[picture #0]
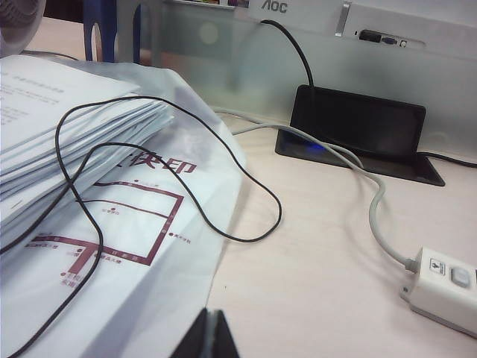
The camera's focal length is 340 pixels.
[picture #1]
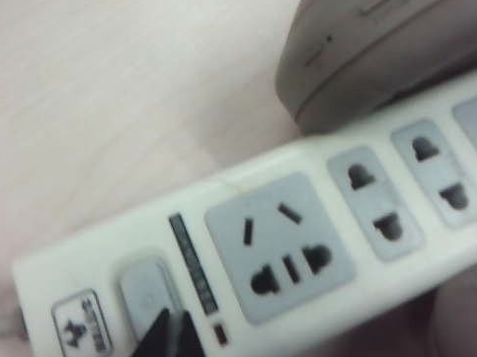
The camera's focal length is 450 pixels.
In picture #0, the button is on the right.
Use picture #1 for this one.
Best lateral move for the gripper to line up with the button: left.
